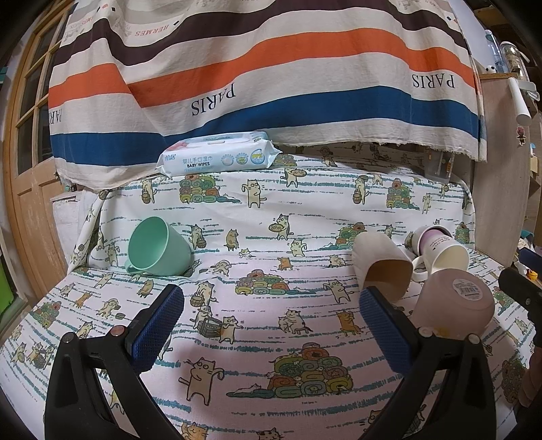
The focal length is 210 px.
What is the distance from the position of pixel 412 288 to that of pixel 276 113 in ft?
1.319

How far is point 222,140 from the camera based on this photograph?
339mm

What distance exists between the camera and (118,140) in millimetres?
289

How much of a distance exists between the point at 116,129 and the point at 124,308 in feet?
1.020

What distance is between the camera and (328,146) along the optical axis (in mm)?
488

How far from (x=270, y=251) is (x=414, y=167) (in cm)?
46.2

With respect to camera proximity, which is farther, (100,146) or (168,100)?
(168,100)

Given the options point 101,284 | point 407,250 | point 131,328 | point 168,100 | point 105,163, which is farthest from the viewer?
point 407,250

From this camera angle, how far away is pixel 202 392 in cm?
13.3

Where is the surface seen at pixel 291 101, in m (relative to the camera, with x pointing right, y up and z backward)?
(0.042, 0.244, -0.355)

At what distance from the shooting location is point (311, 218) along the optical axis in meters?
0.381

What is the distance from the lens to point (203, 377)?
0.484 feet

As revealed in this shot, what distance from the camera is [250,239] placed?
39.0 centimetres

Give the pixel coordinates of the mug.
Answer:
(454, 305)

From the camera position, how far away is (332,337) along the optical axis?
0.197 m

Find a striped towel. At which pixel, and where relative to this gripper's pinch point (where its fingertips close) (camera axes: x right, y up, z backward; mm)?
(271, 68), offset (3, 347, -194)

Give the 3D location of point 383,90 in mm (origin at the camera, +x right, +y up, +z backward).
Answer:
(208, 248, -278)

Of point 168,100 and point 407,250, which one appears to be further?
point 407,250

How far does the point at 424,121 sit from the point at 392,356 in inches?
20.05
